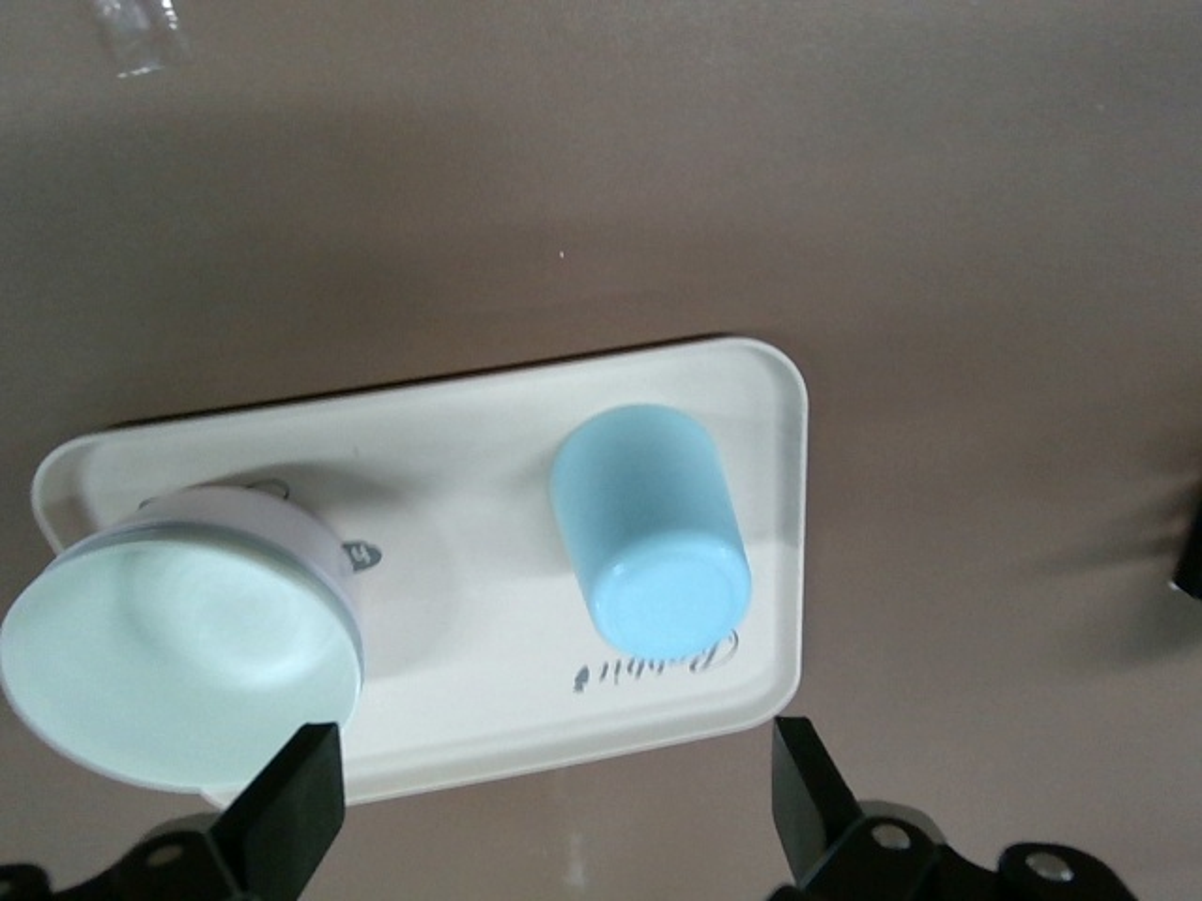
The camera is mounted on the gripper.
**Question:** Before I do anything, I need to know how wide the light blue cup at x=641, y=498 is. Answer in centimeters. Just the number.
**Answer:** 6.0

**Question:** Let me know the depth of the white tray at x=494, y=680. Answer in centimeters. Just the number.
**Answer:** 36.1

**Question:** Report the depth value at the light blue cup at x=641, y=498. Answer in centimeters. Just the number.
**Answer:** 25.4

